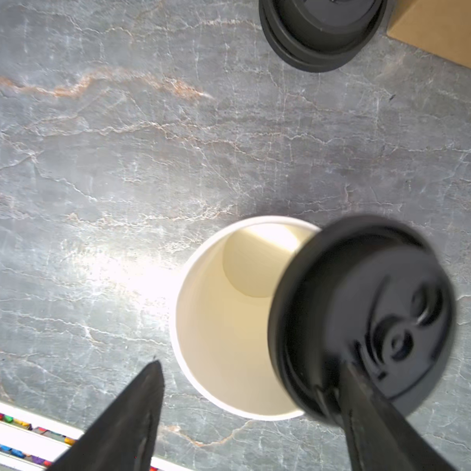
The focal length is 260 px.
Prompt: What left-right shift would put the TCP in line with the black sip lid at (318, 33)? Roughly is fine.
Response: Looks like 47 millimeters right.

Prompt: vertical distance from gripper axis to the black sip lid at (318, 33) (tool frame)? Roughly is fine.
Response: Nudge it 116 millimeters up.

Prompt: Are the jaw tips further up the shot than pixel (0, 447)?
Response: Yes.

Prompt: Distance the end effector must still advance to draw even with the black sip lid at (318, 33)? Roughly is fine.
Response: Close to 147 millimeters.

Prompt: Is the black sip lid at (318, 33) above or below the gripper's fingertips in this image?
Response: The black sip lid at (318, 33) appears above the gripper's fingertips in the image.

